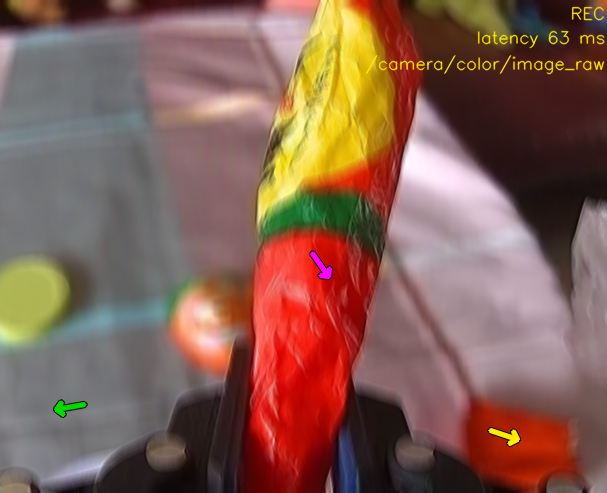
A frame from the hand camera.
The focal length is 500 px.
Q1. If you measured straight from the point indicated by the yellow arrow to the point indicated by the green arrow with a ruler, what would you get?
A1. Around 255 millimetres.

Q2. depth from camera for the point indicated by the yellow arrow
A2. Around 240 millimetres.

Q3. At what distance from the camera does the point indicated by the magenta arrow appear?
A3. Around 94 millimetres.

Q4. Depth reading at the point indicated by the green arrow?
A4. Around 246 millimetres.

